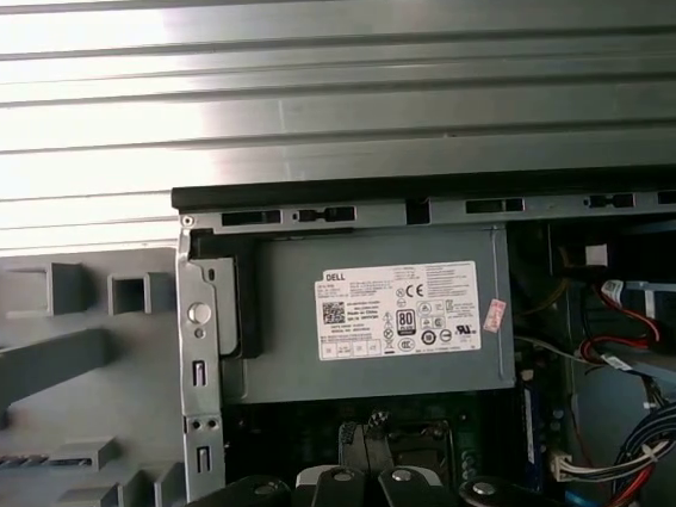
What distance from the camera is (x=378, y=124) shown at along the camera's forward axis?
38.6 centimetres

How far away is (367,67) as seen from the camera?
0.39 meters

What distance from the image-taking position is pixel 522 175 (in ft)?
0.71

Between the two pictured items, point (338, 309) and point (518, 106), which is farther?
point (518, 106)

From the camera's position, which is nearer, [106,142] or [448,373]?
[448,373]

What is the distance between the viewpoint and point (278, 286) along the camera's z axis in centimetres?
22.2

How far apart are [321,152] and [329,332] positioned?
0.660 ft

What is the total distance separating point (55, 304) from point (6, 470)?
0.15 meters

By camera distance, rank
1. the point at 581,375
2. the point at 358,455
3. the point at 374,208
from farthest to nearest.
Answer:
the point at 581,375 > the point at 374,208 > the point at 358,455

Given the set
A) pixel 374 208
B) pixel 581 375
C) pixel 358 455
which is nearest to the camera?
pixel 358 455

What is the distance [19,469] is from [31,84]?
30.8 cm

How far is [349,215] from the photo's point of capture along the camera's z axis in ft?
0.71

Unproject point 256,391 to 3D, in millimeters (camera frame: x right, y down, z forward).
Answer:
(-38, 65, 220)

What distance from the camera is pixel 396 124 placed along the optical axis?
387mm

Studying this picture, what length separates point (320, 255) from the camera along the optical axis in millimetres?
224

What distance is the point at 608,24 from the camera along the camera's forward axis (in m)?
0.40

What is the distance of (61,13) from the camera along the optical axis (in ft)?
1.26

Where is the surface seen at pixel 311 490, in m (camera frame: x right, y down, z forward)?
(-0.006, 0.053, 0.105)

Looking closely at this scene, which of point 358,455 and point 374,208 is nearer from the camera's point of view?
point 358,455

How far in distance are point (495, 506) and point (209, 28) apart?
40.0 cm

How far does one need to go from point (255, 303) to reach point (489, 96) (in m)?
0.28

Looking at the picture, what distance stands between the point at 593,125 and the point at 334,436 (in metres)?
0.33

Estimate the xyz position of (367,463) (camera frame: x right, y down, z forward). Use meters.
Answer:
(0.009, 0.060, 0.134)
